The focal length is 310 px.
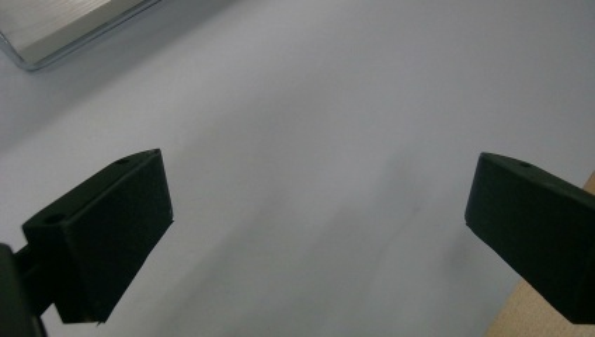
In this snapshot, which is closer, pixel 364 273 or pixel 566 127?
pixel 364 273

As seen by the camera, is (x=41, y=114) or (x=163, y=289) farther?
(x=41, y=114)

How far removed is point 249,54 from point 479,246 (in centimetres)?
15.2

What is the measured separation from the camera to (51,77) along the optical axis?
17.5cm

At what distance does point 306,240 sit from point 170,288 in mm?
58

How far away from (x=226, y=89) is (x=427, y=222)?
0.397ft

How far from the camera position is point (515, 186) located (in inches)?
2.90

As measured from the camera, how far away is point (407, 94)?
6.34 inches

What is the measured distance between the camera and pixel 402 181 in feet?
0.456

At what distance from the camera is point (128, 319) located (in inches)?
4.59

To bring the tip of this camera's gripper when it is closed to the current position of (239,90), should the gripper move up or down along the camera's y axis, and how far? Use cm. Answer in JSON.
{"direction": "up", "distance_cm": 4.4}

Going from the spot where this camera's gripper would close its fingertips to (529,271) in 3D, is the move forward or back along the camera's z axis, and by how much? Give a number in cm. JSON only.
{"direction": "back", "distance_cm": 4.0}

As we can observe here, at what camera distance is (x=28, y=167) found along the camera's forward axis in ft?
0.488

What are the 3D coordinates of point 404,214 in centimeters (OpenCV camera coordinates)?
(4.7, 2.0, 13.2)

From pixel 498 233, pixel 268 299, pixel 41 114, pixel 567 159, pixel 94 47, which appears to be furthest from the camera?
pixel 94 47

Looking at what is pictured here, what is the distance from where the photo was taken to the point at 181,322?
0.116m

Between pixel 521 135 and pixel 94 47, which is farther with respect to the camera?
pixel 94 47

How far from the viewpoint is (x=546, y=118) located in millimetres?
152

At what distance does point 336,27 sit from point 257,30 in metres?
0.048

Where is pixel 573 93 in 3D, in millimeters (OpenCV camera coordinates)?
(144, -40, 159)

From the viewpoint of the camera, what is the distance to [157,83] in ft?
0.557

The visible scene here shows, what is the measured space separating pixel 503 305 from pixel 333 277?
65 mm

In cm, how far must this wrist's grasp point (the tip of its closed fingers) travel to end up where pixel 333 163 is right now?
3.4

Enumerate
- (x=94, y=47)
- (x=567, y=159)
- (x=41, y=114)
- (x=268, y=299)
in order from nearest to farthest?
1. (x=268, y=299)
2. (x=567, y=159)
3. (x=41, y=114)
4. (x=94, y=47)

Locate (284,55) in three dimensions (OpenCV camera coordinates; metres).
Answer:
(-0.008, -0.066, 0.176)

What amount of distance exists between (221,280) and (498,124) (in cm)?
15.1

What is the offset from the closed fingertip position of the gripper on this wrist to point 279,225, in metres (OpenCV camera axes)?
(-0.017, 0.022, 0.020)
